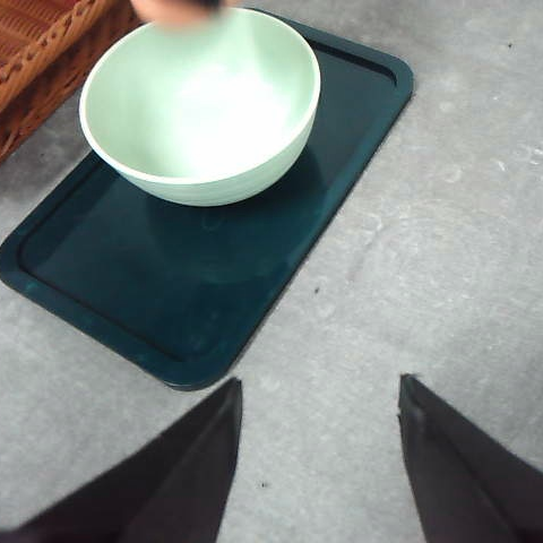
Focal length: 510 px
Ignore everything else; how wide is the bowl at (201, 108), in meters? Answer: 0.127 m
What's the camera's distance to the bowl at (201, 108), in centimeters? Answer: 33.6 cm
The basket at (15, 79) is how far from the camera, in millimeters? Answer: 302 mm
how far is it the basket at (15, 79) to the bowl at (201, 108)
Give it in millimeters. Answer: 108 mm
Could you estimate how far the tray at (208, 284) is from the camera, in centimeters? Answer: 29.7 cm
